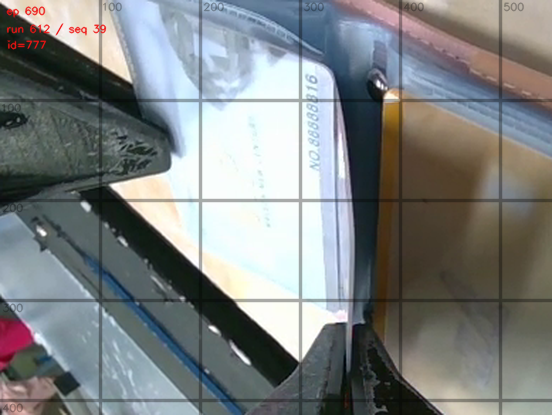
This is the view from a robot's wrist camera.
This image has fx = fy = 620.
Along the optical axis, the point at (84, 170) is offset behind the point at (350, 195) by one inch.
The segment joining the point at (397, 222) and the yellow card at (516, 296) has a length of one inch.
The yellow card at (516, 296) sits four inches from the camera.
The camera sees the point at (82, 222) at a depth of fifteen inches.
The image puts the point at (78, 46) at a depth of nine inches.
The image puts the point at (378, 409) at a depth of four inches.
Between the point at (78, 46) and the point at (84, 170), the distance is four inches.
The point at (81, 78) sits six inches from the camera.
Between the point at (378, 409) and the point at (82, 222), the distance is twelve inches.
